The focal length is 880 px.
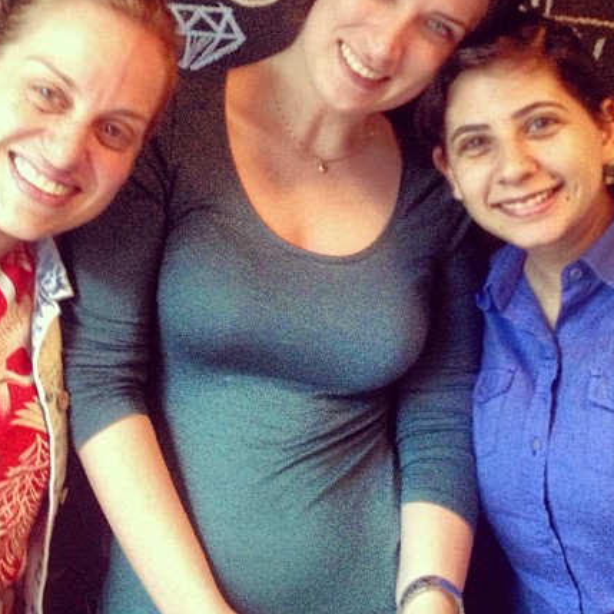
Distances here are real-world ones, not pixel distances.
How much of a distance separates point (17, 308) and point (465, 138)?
1.94 ft

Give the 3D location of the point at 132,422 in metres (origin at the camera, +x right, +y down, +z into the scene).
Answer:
(-0.22, 0.14, 1.09)

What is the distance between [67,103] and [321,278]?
38 cm

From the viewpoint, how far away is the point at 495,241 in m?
1.37

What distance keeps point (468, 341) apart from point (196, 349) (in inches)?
15.8

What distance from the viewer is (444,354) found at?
1260mm

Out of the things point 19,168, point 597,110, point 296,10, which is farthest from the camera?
point 296,10

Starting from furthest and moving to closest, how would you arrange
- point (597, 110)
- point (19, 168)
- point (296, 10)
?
point (296, 10) → point (597, 110) → point (19, 168)

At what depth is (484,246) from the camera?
132cm

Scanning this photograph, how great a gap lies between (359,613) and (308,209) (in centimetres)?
53

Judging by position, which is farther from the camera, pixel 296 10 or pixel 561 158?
pixel 296 10

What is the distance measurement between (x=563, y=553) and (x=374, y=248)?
46 centimetres

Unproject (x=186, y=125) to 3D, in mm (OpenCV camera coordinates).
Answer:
(-154, -233, 1114)

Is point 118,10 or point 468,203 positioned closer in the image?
point 118,10

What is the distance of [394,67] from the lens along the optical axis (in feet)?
3.53

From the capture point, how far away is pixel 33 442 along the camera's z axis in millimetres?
1049

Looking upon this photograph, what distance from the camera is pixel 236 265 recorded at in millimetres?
1093

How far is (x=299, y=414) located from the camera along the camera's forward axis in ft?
3.74

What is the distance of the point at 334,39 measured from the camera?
1.08m

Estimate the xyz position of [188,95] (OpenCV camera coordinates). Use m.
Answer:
(-0.15, -0.28, 1.13)

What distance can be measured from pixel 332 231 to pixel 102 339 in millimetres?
330

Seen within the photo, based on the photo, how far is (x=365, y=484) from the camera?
1189 mm

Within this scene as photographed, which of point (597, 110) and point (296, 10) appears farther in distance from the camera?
point (296, 10)
